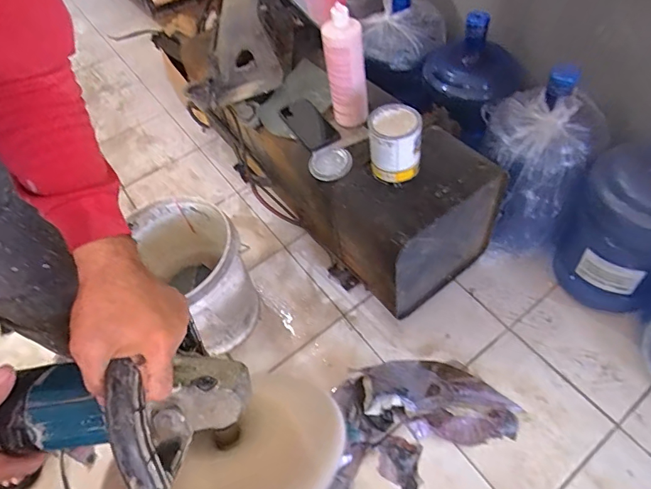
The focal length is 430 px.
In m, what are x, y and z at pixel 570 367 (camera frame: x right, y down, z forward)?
(0.578, 0.289, 0.968)

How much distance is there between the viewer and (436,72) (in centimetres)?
109.6

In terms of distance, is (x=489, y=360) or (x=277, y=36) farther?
(x=277, y=36)

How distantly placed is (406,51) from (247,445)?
107.8 centimetres

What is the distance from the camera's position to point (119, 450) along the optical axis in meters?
0.346

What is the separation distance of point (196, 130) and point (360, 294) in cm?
95.2

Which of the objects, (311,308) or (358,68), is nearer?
(358,68)

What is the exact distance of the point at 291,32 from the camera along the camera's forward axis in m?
1.181

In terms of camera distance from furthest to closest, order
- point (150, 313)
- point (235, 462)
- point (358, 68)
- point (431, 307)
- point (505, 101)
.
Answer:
point (431, 307), point (505, 101), point (358, 68), point (235, 462), point (150, 313)

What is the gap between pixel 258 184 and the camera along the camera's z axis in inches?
48.39

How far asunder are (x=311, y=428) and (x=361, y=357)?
0.589 m

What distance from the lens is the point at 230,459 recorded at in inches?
17.76

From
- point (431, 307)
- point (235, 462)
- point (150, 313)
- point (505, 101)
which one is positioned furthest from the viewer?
point (431, 307)

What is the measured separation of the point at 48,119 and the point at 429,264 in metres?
0.774

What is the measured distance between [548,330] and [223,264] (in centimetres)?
79.9

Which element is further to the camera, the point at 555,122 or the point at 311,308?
the point at 311,308

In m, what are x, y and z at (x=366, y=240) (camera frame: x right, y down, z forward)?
(0.089, -0.009, 0.897)

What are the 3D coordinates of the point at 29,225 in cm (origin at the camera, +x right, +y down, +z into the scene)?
(-34.2, -2.2, 51.6)

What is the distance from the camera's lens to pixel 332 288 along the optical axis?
3.884ft

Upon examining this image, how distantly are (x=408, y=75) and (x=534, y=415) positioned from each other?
920 millimetres

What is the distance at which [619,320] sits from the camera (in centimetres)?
98.2

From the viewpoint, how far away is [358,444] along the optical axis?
0.938 m

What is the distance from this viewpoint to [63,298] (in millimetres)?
538
